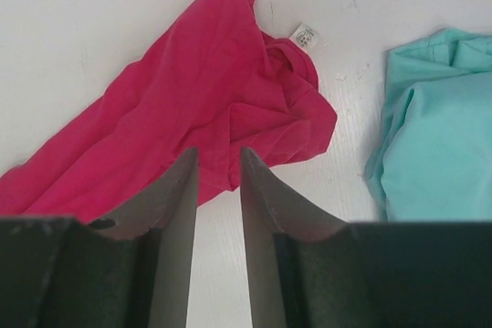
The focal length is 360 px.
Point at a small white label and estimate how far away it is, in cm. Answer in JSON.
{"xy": [304, 37], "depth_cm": 37.8}
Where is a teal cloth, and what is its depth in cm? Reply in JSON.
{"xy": [440, 167], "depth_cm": 33.0}
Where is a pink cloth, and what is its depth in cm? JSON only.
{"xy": [218, 88], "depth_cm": 37.5}
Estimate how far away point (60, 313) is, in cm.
3.0
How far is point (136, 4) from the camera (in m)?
0.405
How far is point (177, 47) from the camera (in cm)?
37.8
